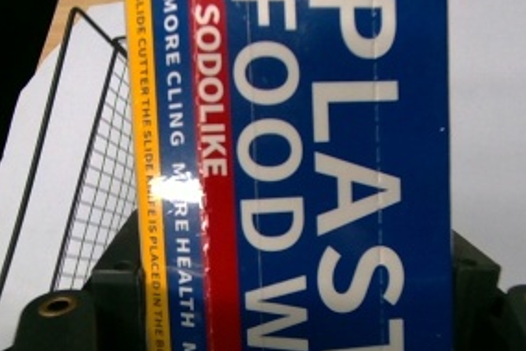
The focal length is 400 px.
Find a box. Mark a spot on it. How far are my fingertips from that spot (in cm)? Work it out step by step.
Where the fingertips would meet: pixel (274, 222), depth ≈ 11.2 cm
Box: pixel (288, 69), depth ≈ 6.5 cm
Ahead = object depth - fingertip depth = 6.5 - 11.2 = -4.7 cm
Right of the fingertips ≈ -0.1 cm
Down from the fingertips ≈ -2.7 cm
Total distance = sqrt(ahead^2 + right^2 + down^2) = sqrt((-4.7)^2 + (-0.1)^2 + (-2.7)^2) = 5.4 cm
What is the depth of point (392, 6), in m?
0.064
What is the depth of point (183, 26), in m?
0.064
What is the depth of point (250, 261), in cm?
6.8
